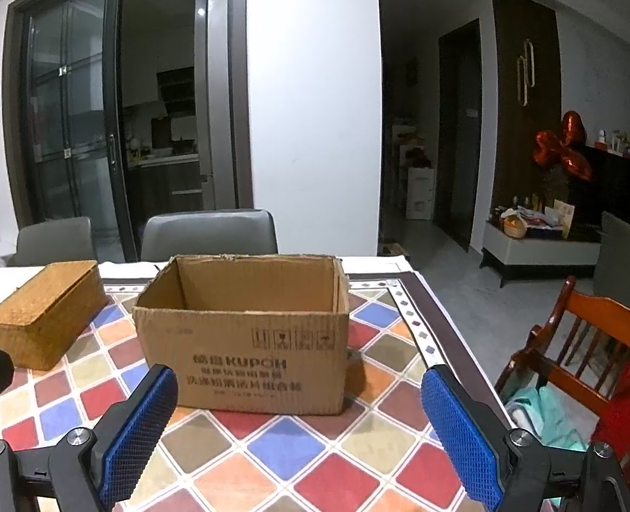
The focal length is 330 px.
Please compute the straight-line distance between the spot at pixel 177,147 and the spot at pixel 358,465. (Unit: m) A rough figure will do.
3.8m
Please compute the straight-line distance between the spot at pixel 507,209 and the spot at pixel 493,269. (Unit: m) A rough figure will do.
0.5m
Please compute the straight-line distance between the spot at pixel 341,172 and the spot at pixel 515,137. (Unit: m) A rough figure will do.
1.6m
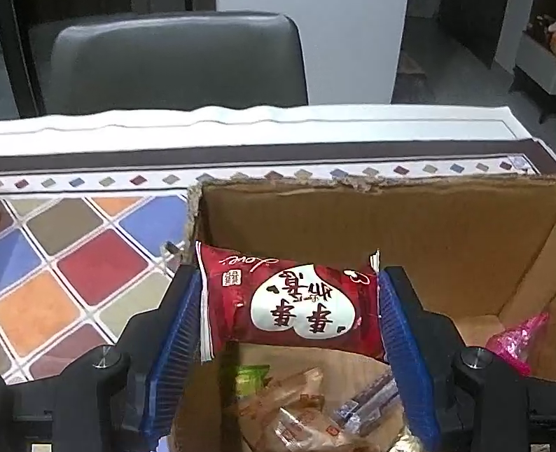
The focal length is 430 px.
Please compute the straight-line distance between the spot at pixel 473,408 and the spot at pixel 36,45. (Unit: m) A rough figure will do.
3.2m
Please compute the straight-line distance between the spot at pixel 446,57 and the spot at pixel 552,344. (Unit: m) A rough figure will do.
2.7m
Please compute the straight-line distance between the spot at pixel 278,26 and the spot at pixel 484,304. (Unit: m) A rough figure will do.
0.4m
